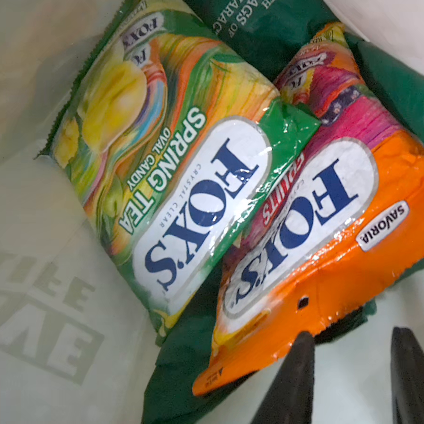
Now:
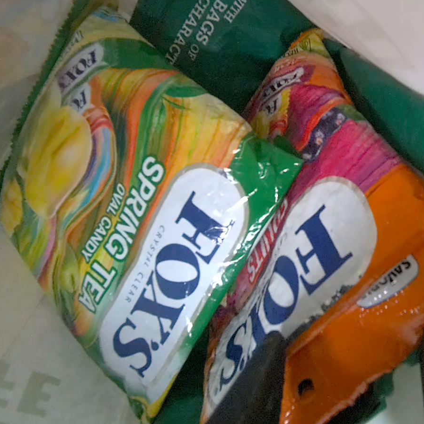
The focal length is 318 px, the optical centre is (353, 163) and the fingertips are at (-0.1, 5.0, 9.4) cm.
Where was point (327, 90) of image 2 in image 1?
[345, 72]
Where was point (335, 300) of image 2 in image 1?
[341, 232]
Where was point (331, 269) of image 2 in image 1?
[340, 206]
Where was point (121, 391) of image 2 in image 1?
[143, 306]
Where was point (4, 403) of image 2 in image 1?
[53, 294]
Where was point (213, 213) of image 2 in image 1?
[242, 157]
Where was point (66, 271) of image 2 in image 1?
[111, 199]
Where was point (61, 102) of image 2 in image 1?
[123, 57]
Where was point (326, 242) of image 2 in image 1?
[337, 186]
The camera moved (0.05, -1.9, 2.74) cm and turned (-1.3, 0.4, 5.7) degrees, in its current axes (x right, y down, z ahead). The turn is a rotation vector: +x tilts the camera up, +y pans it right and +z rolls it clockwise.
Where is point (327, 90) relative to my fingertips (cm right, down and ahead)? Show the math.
In image 1: (345, 72)
Lens distortion: small, but non-square pixels can throw off triangulation
Estimated depth ~ 13.4 cm
Right of the camera ~ -1.1 cm
Down from the camera ~ -2.9 cm
From the fingertips = (right, down, depth) - fingertips = (-1.1, -2.9, 13.4) - (-0.1, 5.0, 9.4) = (-1.0, -7.9, 4.0) cm
Between the fingers? no
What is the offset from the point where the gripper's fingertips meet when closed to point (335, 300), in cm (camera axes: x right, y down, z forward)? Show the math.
In image 1: (341, 232)
Lens distortion: small
Without the rotation = (341, 232) rotated by (1.3, -0.4, -5.7) degrees = (345, 225)
Parallax in y = 225 - 300 = -75 px
Pixels from centre = 225 - 163 = 62 px
Depth = (focal length * move down - pixels from centre * move ahead) / parallax = (318 * (-1.9) - 62 * 2.74) / (-75) = (-604.2 - 169.88) / (-75) = -774.08 / (-75) = 10.3 cm
Right of the camera ~ -0.6 cm
Down from the camera ~ 4.1 cm
From the fingertips = (right, down, depth) - fingertips = (-0.6, 4.1, 10.3) - (-0.1, 5.0, 9.4) = (-0.5, -0.9, 0.9) cm
Between the fingers? maybe
